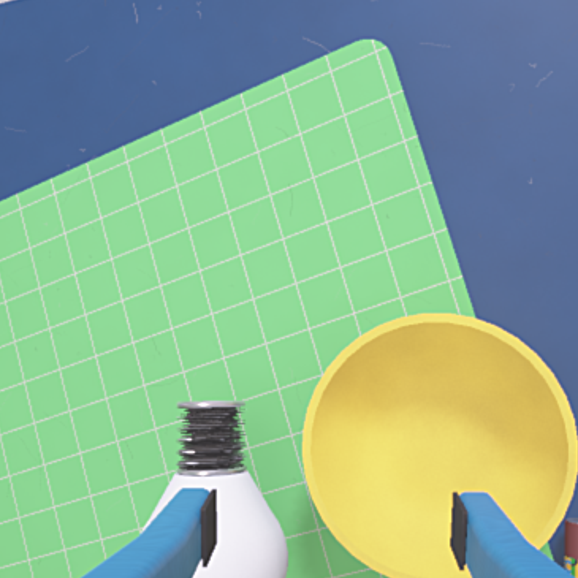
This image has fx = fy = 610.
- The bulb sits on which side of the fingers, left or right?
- left
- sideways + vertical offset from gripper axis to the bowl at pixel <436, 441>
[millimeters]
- right: 37 millimeters; up: 2 millimeters
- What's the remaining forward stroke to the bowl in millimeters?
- 64 millimeters
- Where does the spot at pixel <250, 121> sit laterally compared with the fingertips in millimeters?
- left: 35 millimeters
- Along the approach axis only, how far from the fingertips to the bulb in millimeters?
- 38 millimeters
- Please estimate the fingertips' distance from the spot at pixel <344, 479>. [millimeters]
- 61 millimeters
